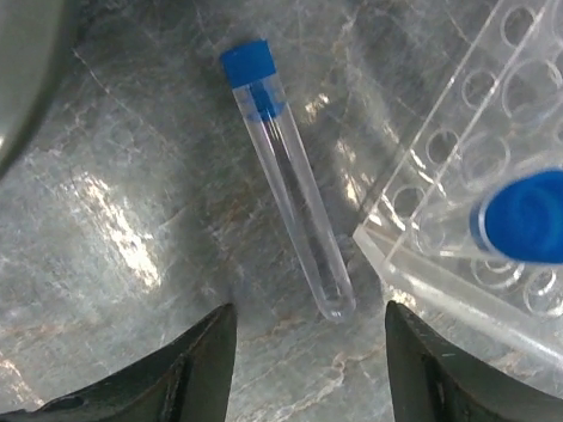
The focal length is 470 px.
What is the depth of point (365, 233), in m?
0.149
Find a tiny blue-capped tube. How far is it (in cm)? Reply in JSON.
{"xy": [249, 63], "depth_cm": 11.8}
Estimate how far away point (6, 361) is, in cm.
14.6
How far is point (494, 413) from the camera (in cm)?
6.7
